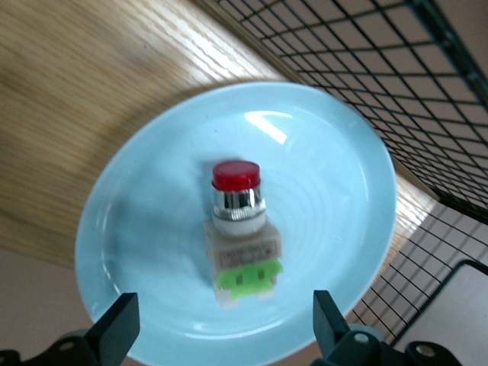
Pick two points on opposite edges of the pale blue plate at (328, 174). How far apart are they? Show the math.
Actual size ≈ 18.3 cm
Opposite edges: (79, 224), (393, 224)
Size in the image = 393 − 79 = 314 px
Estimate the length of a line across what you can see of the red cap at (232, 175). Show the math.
Actual size ≈ 2.2 cm
Opposite edges: (213, 175), (259, 175)
Size in the image = 259 − 213 = 46 px
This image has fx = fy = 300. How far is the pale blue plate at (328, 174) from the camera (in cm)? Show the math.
Depth = focal length × actual size / size in the image = 300 × 18.3 / 314 = 17.5 cm
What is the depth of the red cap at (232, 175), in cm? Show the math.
Depth = focal length × actual size / size in the image = 300 × 2.2 / 46 = 14.3 cm
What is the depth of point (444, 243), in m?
0.22
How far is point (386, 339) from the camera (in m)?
0.22
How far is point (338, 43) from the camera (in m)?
0.10
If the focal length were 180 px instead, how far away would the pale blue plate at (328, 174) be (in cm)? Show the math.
Depth = focal length × actual size / size in the image = 180 × 18.3 / 314 = 10.5 cm
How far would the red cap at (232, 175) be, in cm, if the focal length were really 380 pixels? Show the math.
Depth = focal length × actual size / size in the image = 380 × 2.2 / 46 = 18.2 cm
